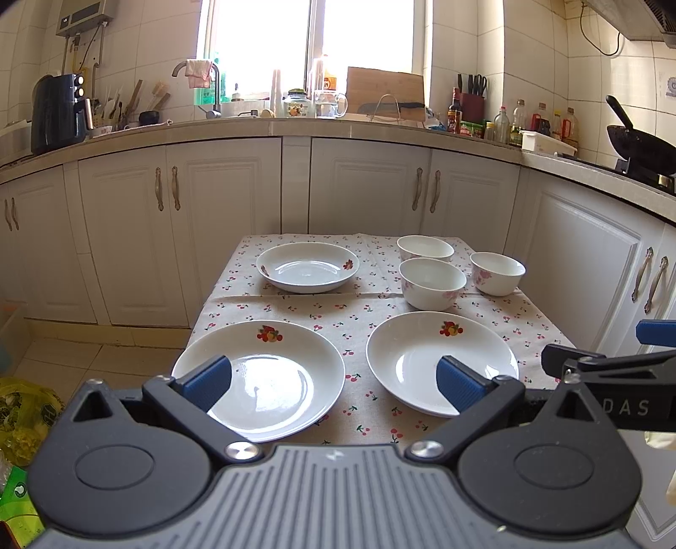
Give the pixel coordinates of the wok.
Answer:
[641,148]

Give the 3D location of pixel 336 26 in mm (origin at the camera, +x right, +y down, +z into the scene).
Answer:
(7, -1236, 1140)

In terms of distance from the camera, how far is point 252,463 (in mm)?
56

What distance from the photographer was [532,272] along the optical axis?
0.943 m

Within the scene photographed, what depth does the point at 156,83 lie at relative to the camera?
41.13 inches

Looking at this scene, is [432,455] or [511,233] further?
[511,233]

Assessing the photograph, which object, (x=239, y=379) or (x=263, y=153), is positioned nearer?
(x=239, y=379)

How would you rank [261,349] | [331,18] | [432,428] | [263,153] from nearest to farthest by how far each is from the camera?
[432,428] < [261,349] < [263,153] < [331,18]

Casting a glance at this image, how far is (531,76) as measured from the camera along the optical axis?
991 millimetres

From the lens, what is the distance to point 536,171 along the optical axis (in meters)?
0.869

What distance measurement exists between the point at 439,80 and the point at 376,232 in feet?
2.944

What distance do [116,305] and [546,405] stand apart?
133.2 cm

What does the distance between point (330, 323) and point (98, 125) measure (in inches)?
57.24

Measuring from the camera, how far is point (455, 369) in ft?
0.391

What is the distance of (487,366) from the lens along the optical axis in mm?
343

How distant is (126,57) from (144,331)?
1.306 m

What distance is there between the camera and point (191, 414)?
7.2 cm

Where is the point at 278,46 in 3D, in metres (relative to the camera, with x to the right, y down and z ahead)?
(-0.269, -1.126, 1.165)
